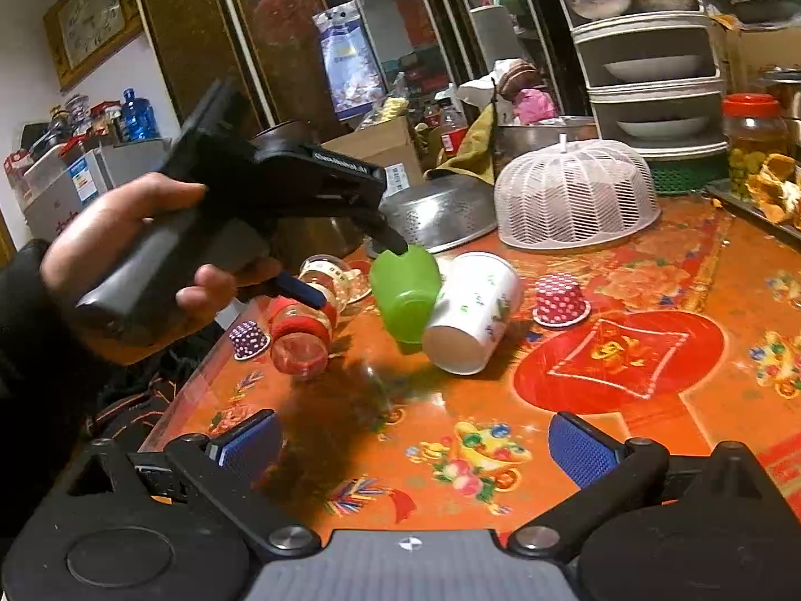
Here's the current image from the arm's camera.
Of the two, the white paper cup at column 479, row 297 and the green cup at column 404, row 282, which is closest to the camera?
white paper cup

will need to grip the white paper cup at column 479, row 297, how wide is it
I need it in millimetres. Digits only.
57

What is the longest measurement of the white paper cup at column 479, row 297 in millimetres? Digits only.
99

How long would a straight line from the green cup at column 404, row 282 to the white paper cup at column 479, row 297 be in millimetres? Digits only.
86

